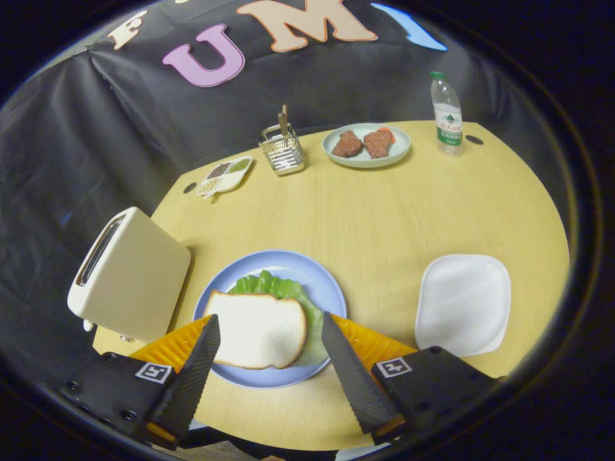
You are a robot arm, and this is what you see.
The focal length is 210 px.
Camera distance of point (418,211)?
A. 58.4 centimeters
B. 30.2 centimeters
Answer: B
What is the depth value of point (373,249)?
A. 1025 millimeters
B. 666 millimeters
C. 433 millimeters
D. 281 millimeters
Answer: D
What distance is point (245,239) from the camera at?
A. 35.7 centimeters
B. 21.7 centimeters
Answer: A
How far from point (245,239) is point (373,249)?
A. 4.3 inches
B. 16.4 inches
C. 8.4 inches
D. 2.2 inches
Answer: C
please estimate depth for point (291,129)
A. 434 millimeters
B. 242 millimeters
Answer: A
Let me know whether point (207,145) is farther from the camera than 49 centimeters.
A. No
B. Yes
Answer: B
